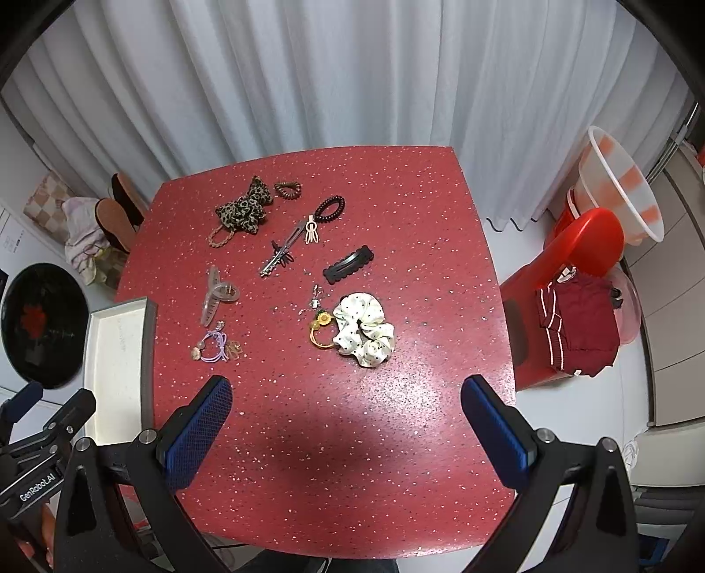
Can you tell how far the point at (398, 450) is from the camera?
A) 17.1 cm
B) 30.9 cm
B
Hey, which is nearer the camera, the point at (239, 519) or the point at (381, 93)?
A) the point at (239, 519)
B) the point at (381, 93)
A
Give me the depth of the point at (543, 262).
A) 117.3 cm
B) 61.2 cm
B
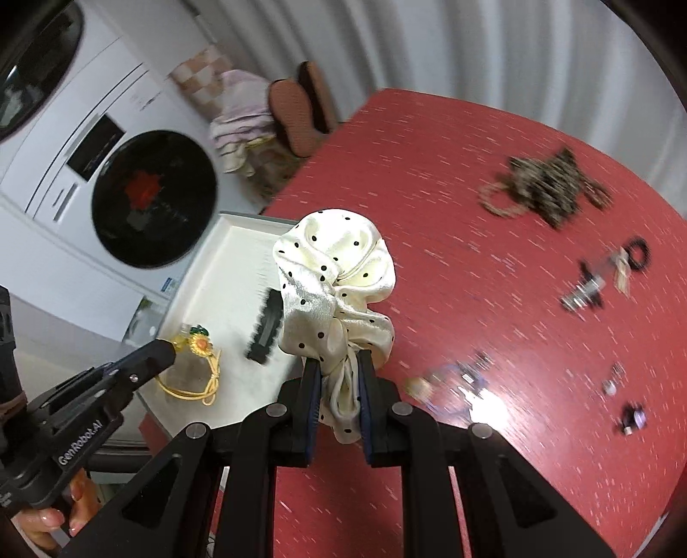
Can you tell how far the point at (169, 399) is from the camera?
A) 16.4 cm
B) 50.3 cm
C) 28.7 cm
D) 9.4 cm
C
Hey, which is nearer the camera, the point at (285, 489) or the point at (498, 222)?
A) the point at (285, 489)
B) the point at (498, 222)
A
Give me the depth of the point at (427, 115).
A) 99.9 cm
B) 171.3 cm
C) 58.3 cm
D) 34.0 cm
D
